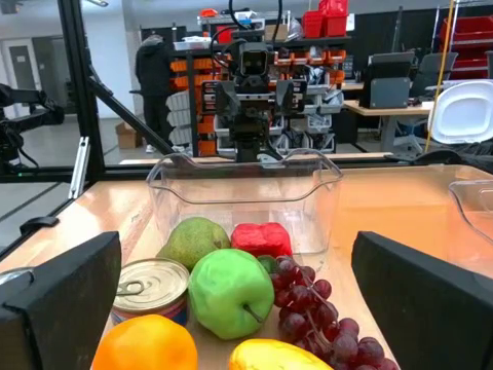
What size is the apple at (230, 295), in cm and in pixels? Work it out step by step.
Actual size ≈ 8.0 cm
Edges: (230, 339), (232, 248)
Apparent size = sqrt((232 - 230)^2 + (339 - 248)^2) = 91 px
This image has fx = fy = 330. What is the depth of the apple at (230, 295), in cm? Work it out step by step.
Distance from the camera = focal length * actual size / apparent size = 330 * 8.0 / 91 = 29.0 cm
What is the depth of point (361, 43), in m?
4.514
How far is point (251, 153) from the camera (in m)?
0.741
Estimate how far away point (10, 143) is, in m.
0.806
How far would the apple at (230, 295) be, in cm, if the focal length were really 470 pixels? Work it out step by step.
Distance from the camera = focal length * actual size / apparent size = 470 * 8.0 / 91 = 41.3 cm
